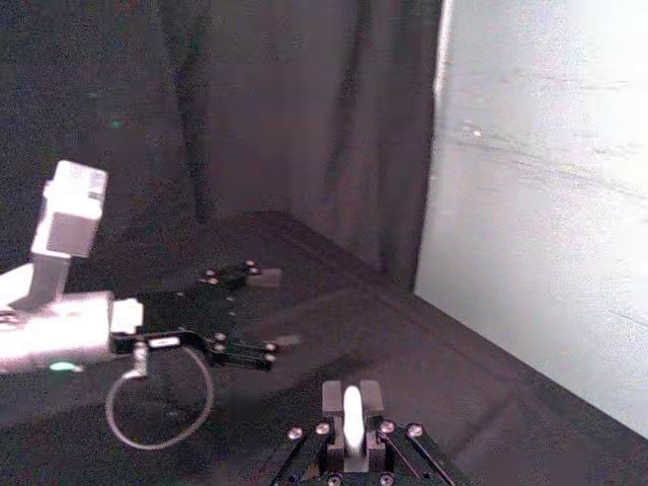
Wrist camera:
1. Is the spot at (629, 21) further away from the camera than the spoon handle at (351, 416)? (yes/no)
yes
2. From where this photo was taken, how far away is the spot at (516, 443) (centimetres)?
37.4 centimetres
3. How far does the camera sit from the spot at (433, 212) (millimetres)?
911 millimetres
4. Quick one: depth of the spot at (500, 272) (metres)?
0.810 metres
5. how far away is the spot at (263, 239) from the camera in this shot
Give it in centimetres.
74.7 centimetres
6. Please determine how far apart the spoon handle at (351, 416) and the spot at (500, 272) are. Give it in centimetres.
75.4 centimetres
